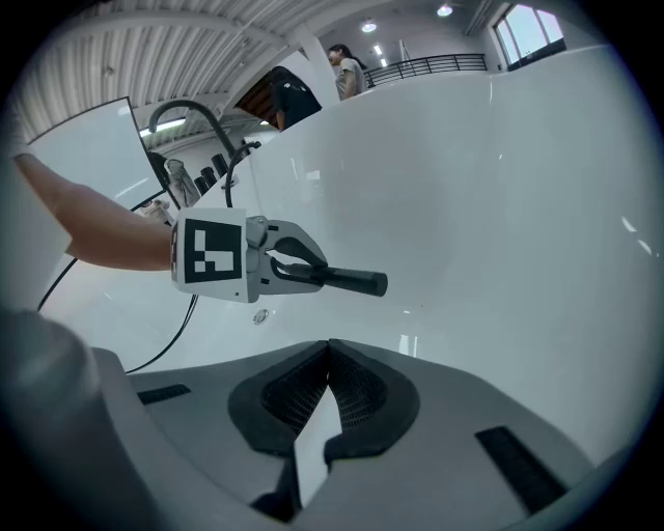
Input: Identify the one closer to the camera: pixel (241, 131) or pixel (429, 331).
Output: pixel (429, 331)
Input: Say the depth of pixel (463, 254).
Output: about 0.294 m
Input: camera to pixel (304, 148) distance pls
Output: about 0.314 m
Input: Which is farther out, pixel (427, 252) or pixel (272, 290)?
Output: pixel (427, 252)
